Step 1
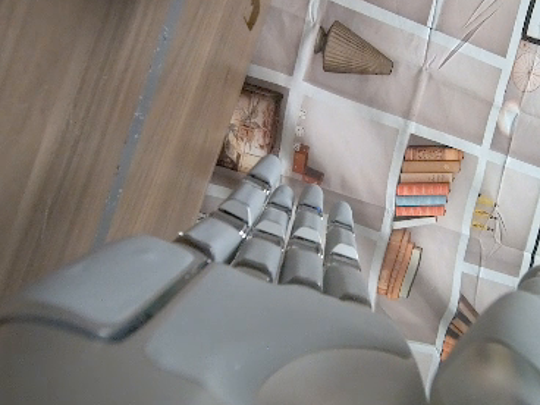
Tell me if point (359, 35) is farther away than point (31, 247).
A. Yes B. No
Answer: A. Yes
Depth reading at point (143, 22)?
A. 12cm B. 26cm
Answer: B. 26cm
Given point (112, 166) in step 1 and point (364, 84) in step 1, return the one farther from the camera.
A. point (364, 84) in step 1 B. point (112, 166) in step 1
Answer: A. point (364, 84) in step 1
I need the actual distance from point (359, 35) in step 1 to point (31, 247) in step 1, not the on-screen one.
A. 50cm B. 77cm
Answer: A. 50cm
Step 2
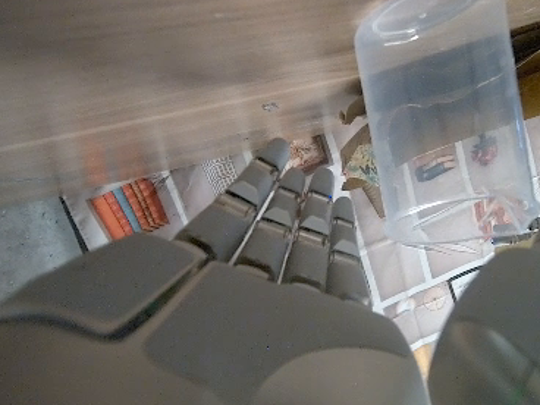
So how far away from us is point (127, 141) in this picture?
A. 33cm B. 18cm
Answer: A. 33cm
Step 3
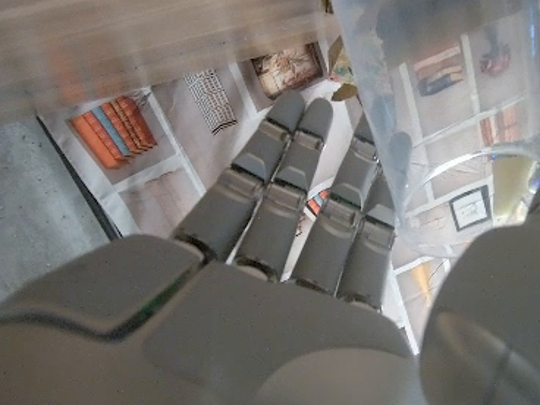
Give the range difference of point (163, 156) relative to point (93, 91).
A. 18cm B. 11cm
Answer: A. 18cm
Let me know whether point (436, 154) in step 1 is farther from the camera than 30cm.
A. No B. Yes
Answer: B. Yes
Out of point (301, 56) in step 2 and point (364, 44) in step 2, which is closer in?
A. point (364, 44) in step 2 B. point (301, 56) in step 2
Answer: A. point (364, 44) in step 2
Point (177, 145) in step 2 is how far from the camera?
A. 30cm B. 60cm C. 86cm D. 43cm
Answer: D. 43cm
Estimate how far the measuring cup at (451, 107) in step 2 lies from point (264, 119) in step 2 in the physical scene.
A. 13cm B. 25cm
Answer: B. 25cm
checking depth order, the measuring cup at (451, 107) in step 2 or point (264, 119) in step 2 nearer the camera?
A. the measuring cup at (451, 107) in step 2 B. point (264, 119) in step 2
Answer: A. the measuring cup at (451, 107) in step 2
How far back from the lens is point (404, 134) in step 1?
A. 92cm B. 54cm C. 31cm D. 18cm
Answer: B. 54cm
